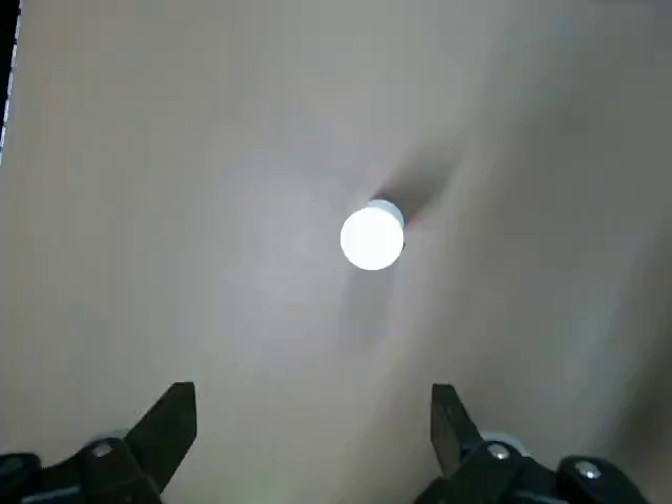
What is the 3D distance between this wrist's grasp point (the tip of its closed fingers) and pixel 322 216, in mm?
426

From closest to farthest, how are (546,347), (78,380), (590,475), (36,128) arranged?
1. (590,475)
2. (546,347)
3. (36,128)
4. (78,380)

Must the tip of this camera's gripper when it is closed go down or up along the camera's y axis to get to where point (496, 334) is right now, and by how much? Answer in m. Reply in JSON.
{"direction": "down", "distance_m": 0.056}

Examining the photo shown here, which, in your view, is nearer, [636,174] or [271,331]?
[636,174]

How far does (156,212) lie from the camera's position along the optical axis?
605 millimetres

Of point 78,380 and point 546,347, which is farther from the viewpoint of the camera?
point 78,380

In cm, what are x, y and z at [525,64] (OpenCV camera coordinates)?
(22.8, -23.5, 49.2)

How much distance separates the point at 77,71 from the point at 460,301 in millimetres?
637

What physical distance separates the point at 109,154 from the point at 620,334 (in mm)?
760

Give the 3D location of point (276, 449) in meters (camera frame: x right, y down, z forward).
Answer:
(-0.099, 0.310, 0.655)

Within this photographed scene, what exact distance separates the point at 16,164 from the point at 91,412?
0.425 metres

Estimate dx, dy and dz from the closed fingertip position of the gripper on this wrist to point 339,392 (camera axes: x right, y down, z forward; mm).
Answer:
(11, 153, 461)

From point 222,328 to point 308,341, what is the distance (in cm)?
13.6

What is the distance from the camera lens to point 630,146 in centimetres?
49.1

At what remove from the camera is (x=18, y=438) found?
0.734 meters

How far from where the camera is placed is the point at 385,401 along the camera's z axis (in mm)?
609

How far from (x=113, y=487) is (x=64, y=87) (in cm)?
68.8

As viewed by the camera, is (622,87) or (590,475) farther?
(622,87)

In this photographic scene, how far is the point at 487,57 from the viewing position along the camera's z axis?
0.496m

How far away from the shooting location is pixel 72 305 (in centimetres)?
66.1

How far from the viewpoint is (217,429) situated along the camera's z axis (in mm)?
665

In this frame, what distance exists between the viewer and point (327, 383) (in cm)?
61.8

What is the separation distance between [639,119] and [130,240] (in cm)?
70.8

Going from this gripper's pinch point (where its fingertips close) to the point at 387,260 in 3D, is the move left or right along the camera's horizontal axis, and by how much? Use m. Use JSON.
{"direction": "right", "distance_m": 0.056}

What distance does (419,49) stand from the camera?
50.7 cm

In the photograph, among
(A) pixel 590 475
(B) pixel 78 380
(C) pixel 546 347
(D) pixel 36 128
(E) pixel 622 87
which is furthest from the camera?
(B) pixel 78 380

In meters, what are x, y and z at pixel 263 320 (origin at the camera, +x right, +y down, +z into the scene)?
(-0.113, 0.095, 0.614)
